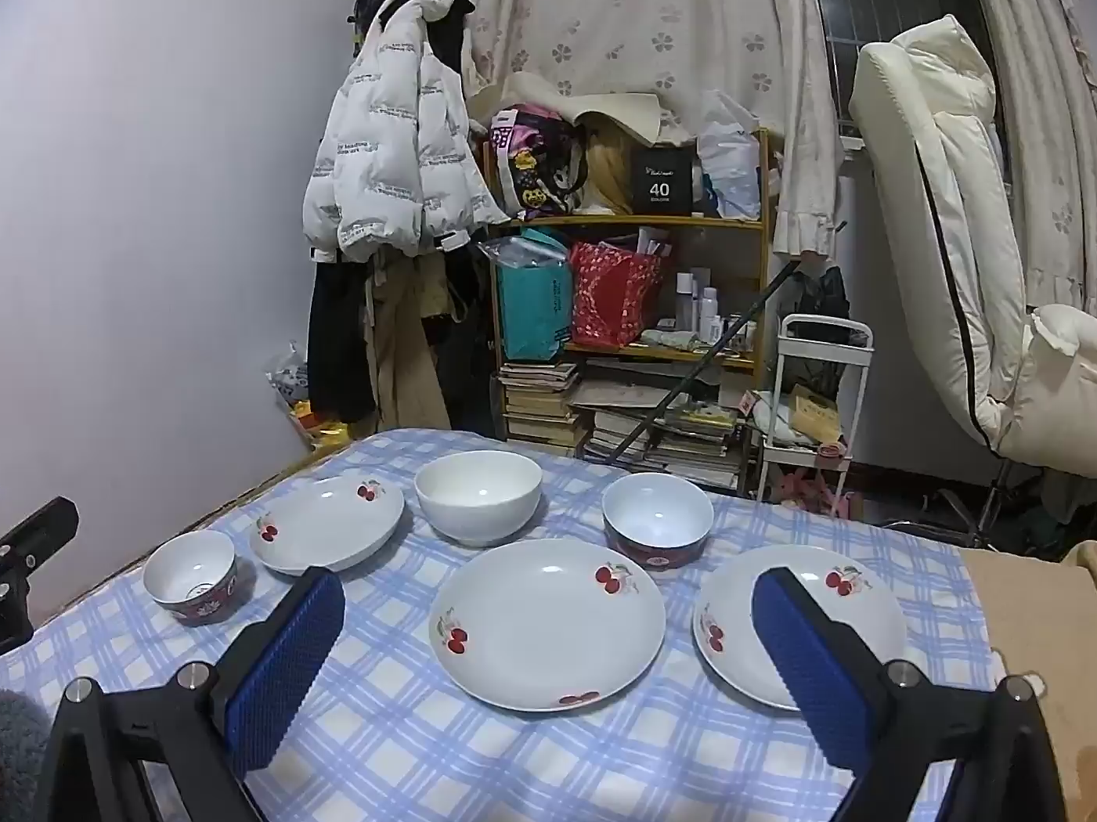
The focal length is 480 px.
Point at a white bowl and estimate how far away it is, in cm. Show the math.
Position in the image: (657, 517)
Edge pixels: (604, 520), (713, 520)
Span in pixels = 713 − 604 = 109 px
True span ≈ 11.0 cm
Distance = focal length × true span ÷ span in pixels = 480 × 11.0 ÷ 109 = 48.4 cm
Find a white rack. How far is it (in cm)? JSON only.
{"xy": [848, 355], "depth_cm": 77.7}
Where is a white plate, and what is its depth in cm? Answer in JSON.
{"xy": [531, 627], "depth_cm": 38.1}
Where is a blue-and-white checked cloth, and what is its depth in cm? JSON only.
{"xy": [674, 803], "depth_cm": 22.9}
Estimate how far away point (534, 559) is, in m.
0.447
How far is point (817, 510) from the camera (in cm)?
107.5
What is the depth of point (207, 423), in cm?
109.3
